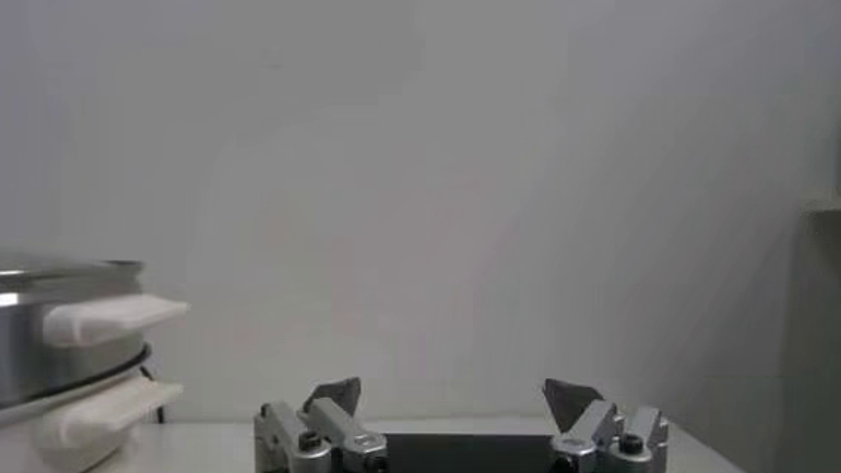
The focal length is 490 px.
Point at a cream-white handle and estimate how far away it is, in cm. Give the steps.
Pixel: (95, 321)
Edges: (42, 330), (188, 307)
Size in pixels = √((188 − 42)² + (330 − 307)²) = 148 px
Real size ≈ 9.3 cm
Depth = focal length × real size / size in pixels = 490 × 9.3 / 148 = 30.8 cm
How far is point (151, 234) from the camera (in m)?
0.616
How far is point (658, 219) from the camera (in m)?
0.643
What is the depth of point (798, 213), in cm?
65.3
